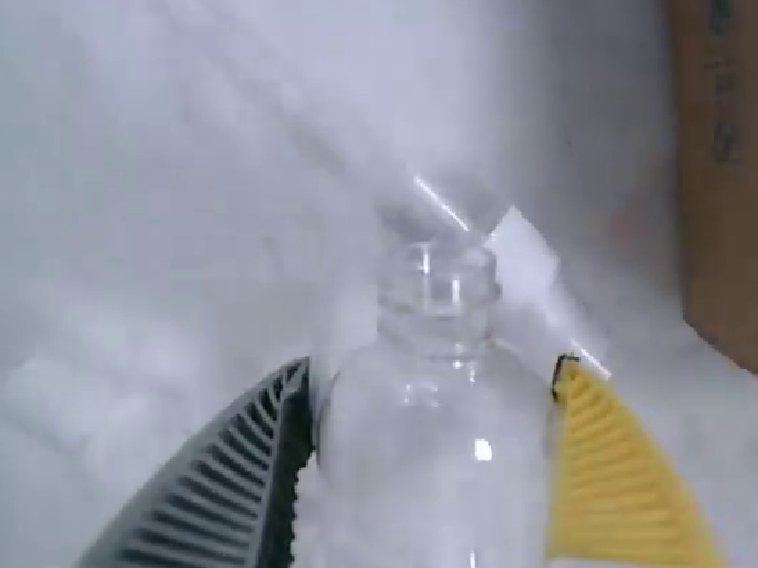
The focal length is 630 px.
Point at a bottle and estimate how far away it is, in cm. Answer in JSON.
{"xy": [434, 459], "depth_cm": 10.0}
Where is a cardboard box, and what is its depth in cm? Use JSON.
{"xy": [750, 9], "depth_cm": 9.3}
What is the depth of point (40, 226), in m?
0.136
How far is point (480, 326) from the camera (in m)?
0.113
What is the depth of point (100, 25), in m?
0.124
